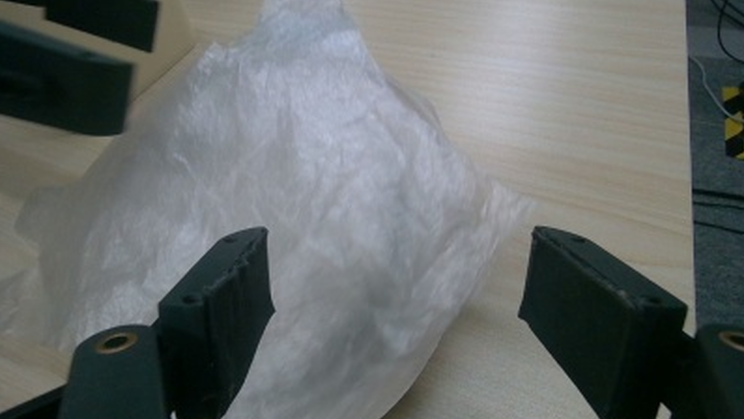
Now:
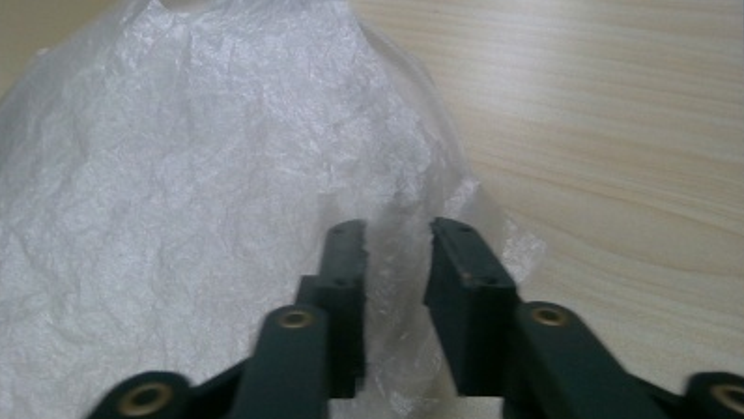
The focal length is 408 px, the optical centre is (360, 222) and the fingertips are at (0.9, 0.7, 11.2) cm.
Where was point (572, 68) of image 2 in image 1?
[549, 103]
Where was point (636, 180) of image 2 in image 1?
[603, 194]
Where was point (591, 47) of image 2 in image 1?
[564, 87]
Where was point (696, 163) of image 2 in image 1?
[650, 180]
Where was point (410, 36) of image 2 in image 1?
[412, 76]
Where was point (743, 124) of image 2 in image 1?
[686, 149]
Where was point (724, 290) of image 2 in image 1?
[674, 278]
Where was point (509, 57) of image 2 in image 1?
[496, 94]
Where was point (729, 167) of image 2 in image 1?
[677, 183]
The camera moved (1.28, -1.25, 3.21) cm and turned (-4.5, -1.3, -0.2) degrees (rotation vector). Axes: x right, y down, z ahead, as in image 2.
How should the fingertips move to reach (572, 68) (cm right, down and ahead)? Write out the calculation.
In image 1: (549, 103)
Lens distortion: small
Without the rotation = (549, 103) rotated by (4.5, 1.3, 0.2) degrees = (566, 67)
Shift in x = 566 - 572 = -6 px, too small to triangulate
Estimated depth ≈ 21.1 cm
Right of the camera ≈ 11.1 cm
Down from the camera ≈ -8.1 cm
Offset = (right, down, depth) - fingertips = (11.1, -8.1, 21.1) - (0.9, 0.7, 11.2) = (10.2, -8.8, 9.9) cm
Would the fingertips close on that exact spot? no
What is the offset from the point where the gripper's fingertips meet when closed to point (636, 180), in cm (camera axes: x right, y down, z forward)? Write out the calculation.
In image 1: (603, 194)
Lens distortion: small
Without the rotation = (603, 194) rotated by (4.5, 1.3, 0.2) degrees = (618, 162)
Shift in x = 618 - 636 = -18 px
Pixels from centre = 618 - 360 = 258 px
Depth = (focal length * move right - pixels from centre * move ahead) / shift = (408 * 1.28 - 258 * 3.21) / (-18) = (522.24 - 828.18) / (-18) = -305.94 / (-18) = 17.0 cm
Right of the camera = (x - centre x) * depth / focal length = (636 - 360) * 17.0 / 408 = 11.5 cm
Down from the camera = (y - centre y) * depth / focal length = (180 - 222) * 17.0 / 408 = -1.8 cm
Offset = (right, down, depth) - fingertips = (11.5, -1.8, 17.0) - (0.9, 0.7, 11.2) = (10.6, -2.5, 5.8) cm
Would the fingertips close on that exact spot? no
